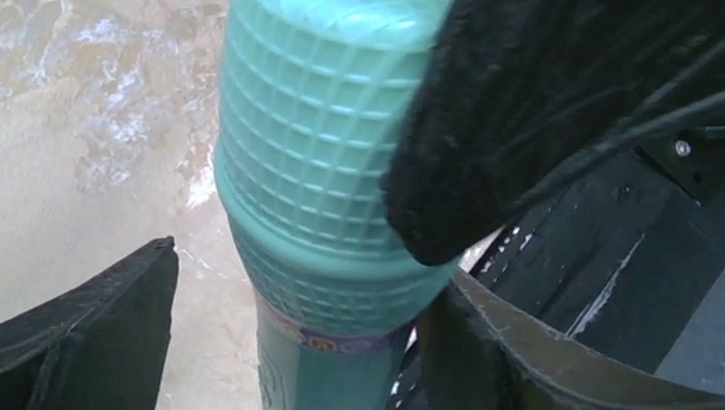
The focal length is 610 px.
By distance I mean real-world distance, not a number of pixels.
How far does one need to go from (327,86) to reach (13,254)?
289mm

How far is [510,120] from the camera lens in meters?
0.061

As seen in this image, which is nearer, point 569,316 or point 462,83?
point 462,83

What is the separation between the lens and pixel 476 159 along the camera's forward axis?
6.3 centimetres

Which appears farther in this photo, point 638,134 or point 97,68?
point 97,68

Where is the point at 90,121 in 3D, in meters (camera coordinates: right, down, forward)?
(-0.144, -0.044, 0.309)

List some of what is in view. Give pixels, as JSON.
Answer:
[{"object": "teal handle", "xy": [327, 405]}]

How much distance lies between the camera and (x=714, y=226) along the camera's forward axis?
0.372 metres

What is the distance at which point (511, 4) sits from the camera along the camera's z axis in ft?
0.171

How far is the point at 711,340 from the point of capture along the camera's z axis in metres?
0.364

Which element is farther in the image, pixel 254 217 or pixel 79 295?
pixel 79 295

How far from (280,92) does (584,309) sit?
31.9 centimetres

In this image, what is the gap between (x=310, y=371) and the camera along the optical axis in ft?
0.363

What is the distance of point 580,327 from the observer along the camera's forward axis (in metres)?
0.347

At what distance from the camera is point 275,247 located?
0.081 m

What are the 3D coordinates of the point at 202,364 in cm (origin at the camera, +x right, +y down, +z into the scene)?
(-8.2, 8.1, 31.0)

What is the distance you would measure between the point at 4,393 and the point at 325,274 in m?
0.040

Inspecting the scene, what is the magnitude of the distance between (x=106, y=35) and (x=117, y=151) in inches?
2.54
